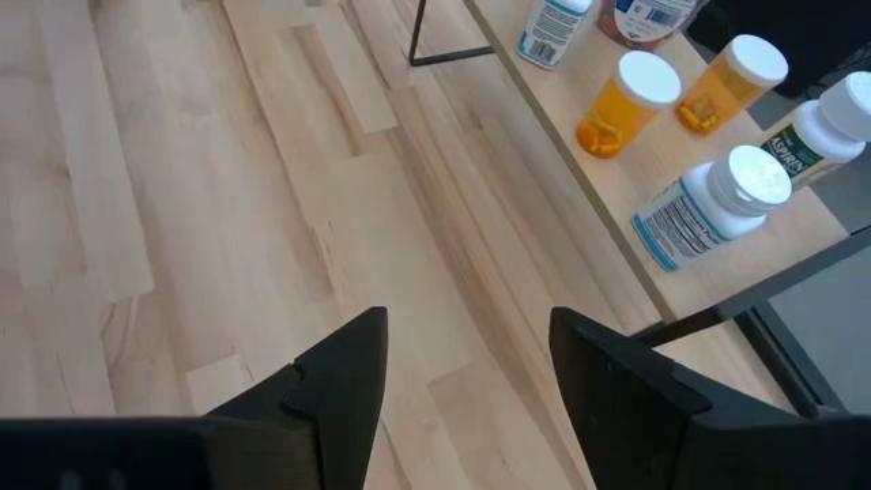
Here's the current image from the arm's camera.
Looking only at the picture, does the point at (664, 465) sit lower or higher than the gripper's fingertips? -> The point at (664, 465) is lower in the picture.
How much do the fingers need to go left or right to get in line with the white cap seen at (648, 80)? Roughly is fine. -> Something like 131 millimeters right.
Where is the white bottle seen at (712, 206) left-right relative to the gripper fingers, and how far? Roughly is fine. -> Approximately 153 millimeters right.
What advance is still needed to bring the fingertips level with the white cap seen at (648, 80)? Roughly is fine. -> Around 212 millimeters forward.
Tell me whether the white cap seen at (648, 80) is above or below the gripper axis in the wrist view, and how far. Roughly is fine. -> Jog 57 millimeters up.
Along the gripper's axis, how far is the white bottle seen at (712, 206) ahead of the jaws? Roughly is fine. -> It's 153 millimeters.
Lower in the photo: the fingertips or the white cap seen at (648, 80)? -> In the photo, the fingertips appear lower than the white cap seen at (648, 80).
